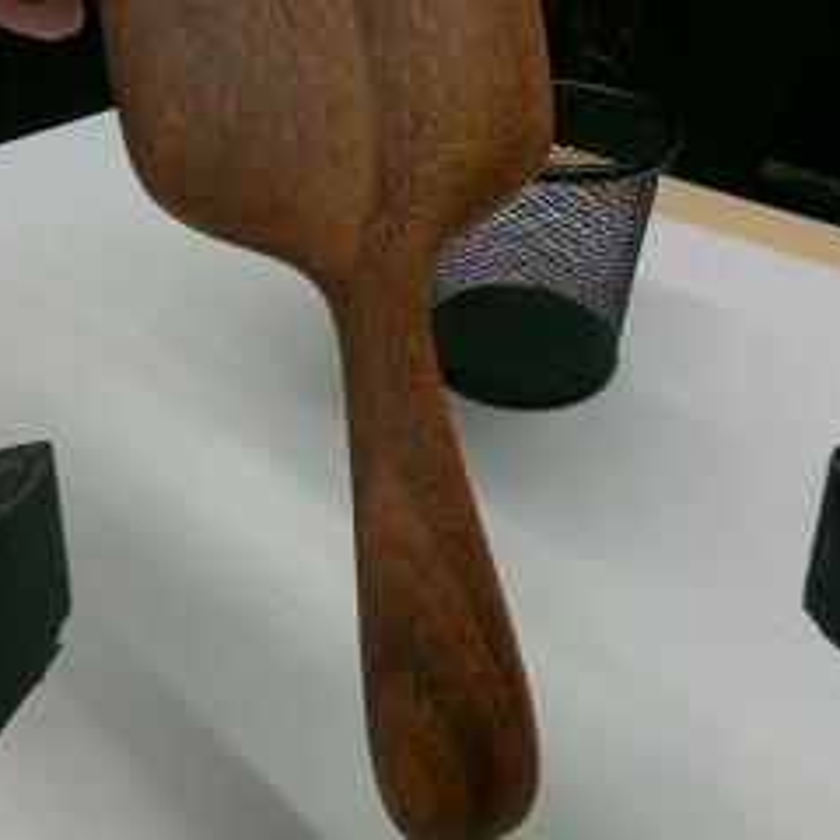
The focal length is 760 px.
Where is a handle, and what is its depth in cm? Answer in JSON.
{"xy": [453, 729], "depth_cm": 12.6}
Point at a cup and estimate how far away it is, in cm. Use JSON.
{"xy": [530, 288], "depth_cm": 26.3}
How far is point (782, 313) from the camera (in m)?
0.34
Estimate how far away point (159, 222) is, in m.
0.41
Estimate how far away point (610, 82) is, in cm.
176.5
